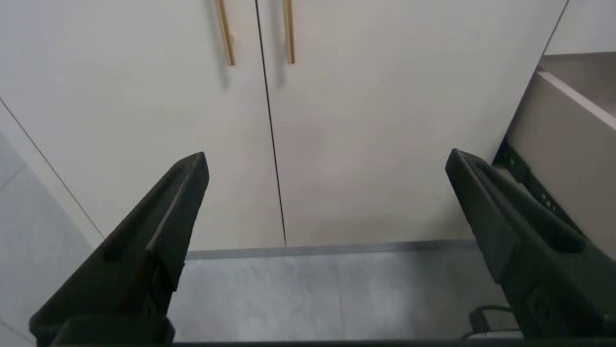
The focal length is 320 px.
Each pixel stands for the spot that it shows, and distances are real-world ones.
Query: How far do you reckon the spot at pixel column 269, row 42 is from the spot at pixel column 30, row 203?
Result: 479 millimeters
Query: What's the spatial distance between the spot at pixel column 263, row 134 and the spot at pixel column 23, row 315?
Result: 488 millimeters
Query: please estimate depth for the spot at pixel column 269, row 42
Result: 426 millimeters
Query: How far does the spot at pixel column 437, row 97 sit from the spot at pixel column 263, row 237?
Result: 445 millimeters
